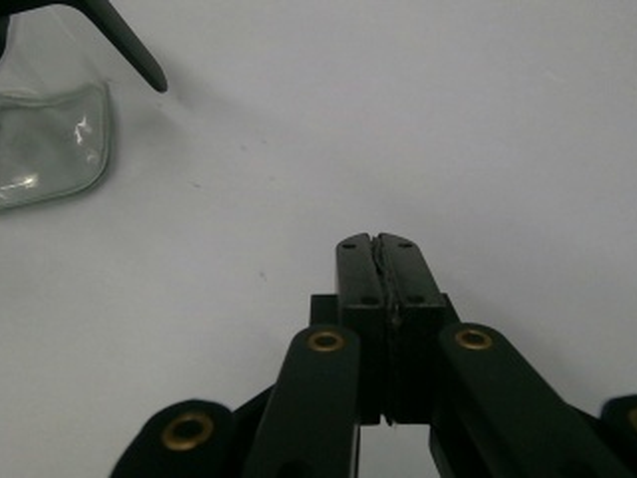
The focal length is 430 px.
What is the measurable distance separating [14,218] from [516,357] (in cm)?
21.3

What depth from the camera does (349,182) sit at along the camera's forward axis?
0.19m

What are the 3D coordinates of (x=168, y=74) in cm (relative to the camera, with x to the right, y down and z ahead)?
(-7.6, -8.4, 22.3)

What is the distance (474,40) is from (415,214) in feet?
0.34

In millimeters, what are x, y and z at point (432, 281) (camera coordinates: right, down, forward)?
(22, 8, 84)

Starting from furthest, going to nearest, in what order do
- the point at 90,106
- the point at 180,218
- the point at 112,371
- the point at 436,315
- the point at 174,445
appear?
the point at 90,106, the point at 180,218, the point at 112,371, the point at 436,315, the point at 174,445

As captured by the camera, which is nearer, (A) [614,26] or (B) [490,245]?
(B) [490,245]

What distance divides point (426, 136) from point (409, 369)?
140 millimetres

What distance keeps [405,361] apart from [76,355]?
0.474ft

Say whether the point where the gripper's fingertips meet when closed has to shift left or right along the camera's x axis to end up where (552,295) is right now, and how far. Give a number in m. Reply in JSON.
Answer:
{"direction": "right", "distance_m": 0.075}

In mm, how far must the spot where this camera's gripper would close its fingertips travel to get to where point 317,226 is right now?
71

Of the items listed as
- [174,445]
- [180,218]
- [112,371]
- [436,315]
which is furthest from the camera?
[180,218]

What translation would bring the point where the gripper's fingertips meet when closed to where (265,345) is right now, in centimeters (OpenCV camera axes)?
(-3.3, 3.3, 5.1)

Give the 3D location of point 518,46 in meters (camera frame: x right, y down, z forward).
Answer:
(0.099, -0.095, 0.209)

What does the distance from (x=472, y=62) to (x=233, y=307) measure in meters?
0.16

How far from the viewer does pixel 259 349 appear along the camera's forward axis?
0.16 m

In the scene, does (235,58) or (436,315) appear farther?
(235,58)

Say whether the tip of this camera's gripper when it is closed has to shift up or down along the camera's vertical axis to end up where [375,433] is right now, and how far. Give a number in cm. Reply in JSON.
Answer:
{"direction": "down", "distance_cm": 6.0}

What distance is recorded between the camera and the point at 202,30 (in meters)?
0.23

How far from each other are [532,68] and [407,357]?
0.18 meters

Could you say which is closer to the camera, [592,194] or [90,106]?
[592,194]

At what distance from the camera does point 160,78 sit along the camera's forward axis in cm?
20.9

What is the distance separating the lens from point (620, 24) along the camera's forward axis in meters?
0.21

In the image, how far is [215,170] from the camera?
0.646 ft

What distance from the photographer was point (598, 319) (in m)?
0.15

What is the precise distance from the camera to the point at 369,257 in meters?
0.10

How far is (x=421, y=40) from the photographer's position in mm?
215
